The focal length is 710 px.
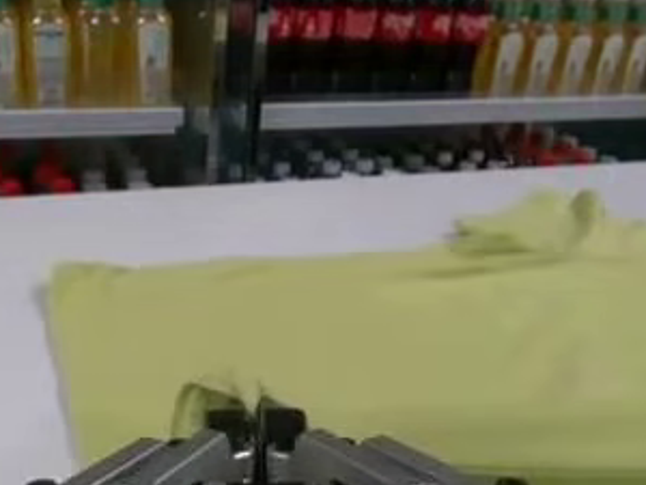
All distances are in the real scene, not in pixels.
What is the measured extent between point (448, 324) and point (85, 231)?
22.6cm

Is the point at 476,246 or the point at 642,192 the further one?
the point at 642,192

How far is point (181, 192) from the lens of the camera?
0.52 m

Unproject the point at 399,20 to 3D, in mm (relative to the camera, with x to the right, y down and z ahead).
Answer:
(114, -345, 1142)

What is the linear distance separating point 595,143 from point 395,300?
1.39 meters

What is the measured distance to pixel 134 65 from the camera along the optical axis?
977 millimetres

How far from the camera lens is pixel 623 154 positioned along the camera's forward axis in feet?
5.35

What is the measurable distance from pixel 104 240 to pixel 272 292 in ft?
0.38

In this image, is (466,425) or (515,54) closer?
(466,425)

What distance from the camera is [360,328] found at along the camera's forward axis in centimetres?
37.9

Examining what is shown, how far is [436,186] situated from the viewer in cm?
60.4

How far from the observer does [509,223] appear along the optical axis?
537mm

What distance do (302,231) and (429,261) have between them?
8.5 centimetres

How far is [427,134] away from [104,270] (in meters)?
1.17

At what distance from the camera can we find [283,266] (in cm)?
42.2

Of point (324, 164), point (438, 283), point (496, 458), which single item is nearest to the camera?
point (496, 458)

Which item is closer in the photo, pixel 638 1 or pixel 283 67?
pixel 283 67

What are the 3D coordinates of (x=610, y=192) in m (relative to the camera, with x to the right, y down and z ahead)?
(0.239, -0.042, 0.647)

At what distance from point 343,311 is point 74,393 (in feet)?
0.51

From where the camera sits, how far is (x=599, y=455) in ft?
0.98

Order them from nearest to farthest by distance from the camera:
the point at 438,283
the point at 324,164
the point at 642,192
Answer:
the point at 438,283, the point at 642,192, the point at 324,164

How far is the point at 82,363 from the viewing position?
31.1 centimetres

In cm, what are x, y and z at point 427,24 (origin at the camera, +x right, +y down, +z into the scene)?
(16.1, -34.6, 117.2)
